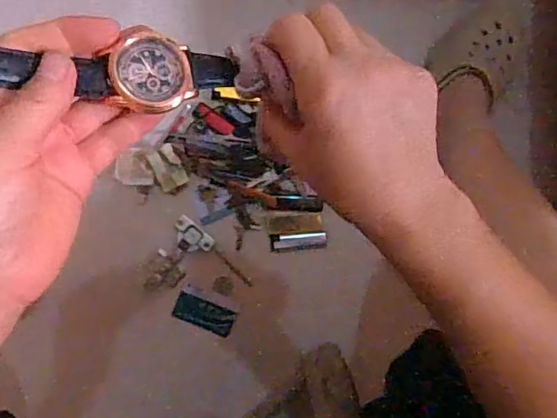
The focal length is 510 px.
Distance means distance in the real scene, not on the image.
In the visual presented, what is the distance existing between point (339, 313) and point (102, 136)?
49.8 cm

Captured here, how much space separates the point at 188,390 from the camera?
0.712m

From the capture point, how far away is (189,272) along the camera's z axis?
723mm

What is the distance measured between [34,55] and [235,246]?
0.511 metres

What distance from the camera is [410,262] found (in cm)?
26.9

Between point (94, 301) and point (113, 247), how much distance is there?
0.077 meters

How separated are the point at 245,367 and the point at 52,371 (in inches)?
10.05

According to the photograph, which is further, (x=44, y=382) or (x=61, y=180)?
(x=44, y=382)

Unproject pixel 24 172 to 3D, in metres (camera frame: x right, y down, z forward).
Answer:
(-0.104, -0.015, 0.212)

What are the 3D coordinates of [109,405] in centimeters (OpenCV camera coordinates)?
(-22.7, 26.5, 69.7)

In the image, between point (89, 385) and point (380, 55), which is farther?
point (89, 385)

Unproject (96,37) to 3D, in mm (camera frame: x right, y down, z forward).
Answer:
(-87, -82, 248)

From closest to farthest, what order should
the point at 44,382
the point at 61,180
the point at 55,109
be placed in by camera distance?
1. the point at 55,109
2. the point at 61,180
3. the point at 44,382

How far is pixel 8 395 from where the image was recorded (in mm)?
660

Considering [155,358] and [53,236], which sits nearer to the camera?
[53,236]

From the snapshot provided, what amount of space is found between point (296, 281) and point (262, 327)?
8.2cm

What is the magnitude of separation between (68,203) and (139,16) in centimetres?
58.1

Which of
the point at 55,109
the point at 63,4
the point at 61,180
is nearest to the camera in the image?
the point at 55,109

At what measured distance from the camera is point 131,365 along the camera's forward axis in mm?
709

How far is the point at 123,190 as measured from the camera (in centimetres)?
70.7

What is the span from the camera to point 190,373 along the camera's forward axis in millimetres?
715

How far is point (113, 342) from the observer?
0.709 meters

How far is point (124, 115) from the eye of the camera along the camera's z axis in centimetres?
26.7
